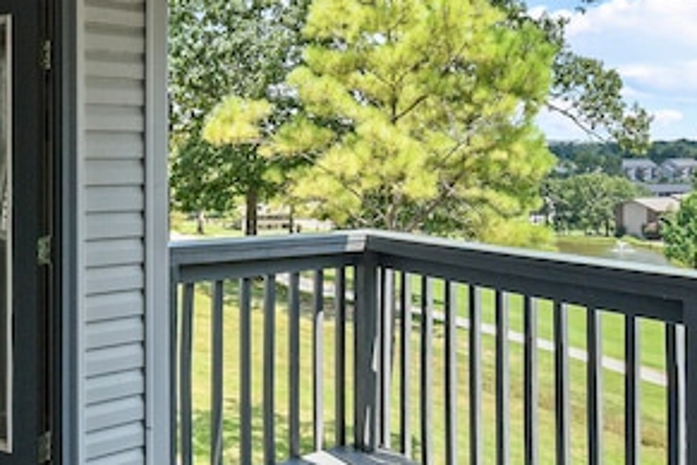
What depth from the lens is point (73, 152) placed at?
2.59 metres

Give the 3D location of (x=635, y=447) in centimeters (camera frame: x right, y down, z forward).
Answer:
(98, 74, 269)

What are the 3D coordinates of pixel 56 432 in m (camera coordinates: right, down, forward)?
(-1.09, 0.74, 2.67)

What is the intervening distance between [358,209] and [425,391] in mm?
5525

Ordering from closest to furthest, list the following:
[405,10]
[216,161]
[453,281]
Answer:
[453,281], [405,10], [216,161]

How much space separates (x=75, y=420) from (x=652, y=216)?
7.12 m

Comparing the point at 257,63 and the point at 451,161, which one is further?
the point at 257,63

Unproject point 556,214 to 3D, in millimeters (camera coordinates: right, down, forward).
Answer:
(2601, -251, 9593)

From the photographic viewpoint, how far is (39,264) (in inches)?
106

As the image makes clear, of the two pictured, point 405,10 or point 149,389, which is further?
point 405,10

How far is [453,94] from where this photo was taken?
872 cm

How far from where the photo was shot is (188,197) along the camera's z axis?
10.7 meters

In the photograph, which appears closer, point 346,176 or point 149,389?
point 149,389

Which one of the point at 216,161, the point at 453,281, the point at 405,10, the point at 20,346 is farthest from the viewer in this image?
the point at 216,161

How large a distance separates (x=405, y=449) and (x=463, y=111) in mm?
5795

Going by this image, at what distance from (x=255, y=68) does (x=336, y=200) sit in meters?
3.67

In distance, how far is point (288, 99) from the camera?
11237 mm

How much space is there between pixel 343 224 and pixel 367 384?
5456mm

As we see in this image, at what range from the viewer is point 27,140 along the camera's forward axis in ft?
8.69

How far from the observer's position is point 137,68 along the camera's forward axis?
273cm

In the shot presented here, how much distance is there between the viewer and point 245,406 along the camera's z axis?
346 cm

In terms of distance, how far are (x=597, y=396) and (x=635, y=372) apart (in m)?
0.23

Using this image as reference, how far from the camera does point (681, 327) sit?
2481 mm
